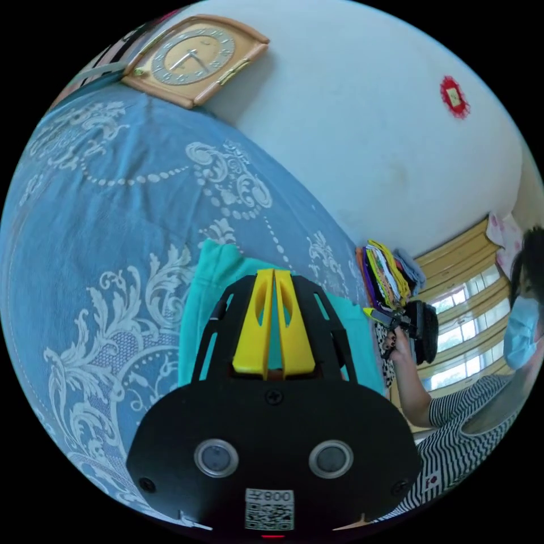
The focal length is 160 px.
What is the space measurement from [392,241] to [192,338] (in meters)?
2.205

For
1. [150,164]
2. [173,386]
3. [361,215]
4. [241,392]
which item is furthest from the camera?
[361,215]

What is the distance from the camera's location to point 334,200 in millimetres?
1142

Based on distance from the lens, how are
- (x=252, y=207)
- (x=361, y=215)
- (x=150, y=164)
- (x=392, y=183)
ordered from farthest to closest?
(x=361, y=215) > (x=392, y=183) > (x=252, y=207) > (x=150, y=164)

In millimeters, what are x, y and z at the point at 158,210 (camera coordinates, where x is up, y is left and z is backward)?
(129, 227, -247)

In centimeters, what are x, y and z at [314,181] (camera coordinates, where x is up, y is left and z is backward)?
(67.6, -29.0, -99.3)

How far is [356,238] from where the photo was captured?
156.8 centimetres

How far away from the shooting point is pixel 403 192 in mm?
1017

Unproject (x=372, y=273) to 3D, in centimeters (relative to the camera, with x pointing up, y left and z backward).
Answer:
(2.4, -84.5, -122.0)

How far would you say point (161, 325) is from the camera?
19.4 centimetres

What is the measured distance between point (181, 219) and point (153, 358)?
261 mm

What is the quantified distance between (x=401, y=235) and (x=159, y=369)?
2276mm

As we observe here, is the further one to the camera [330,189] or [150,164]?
[330,189]

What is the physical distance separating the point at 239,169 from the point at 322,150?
65.4 centimetres

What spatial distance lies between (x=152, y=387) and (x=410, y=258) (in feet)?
8.242

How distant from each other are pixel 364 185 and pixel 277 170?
0.731 metres

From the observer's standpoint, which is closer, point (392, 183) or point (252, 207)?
point (252, 207)

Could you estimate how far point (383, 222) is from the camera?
1.359 metres

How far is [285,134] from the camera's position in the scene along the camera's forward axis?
702 mm

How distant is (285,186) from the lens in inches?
29.65

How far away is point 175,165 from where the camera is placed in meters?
0.307

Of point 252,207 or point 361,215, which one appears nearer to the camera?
point 252,207

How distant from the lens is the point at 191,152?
1.189 feet
